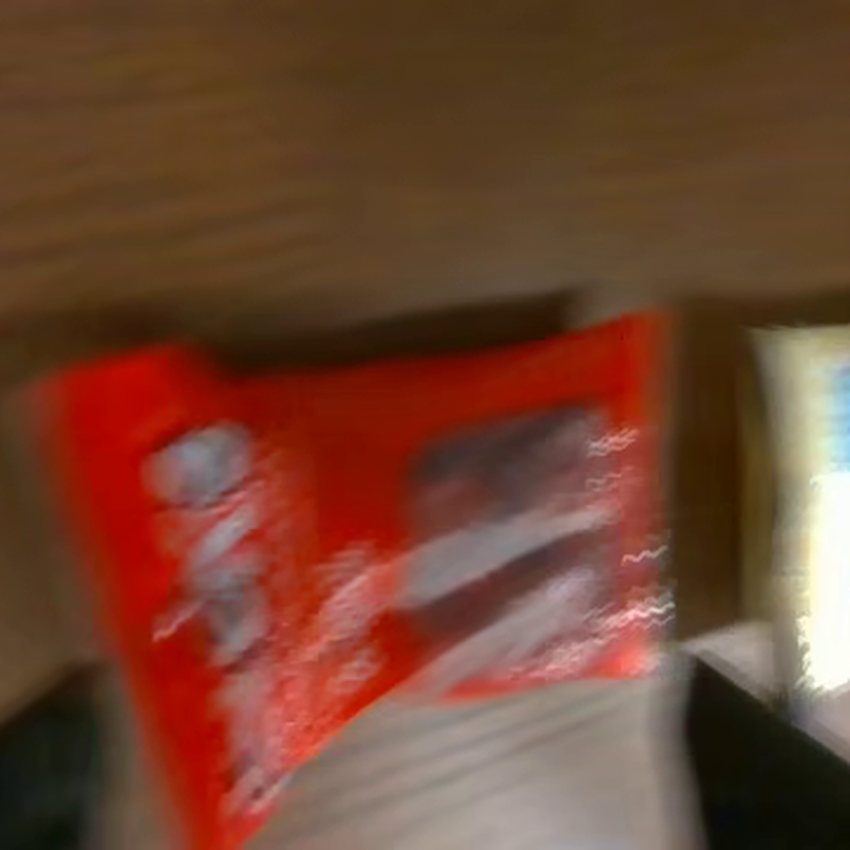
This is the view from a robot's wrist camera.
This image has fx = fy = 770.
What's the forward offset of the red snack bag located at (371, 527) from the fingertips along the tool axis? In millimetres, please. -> 79
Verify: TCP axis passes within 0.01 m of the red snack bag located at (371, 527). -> No.
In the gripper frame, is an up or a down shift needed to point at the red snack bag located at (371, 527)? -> down
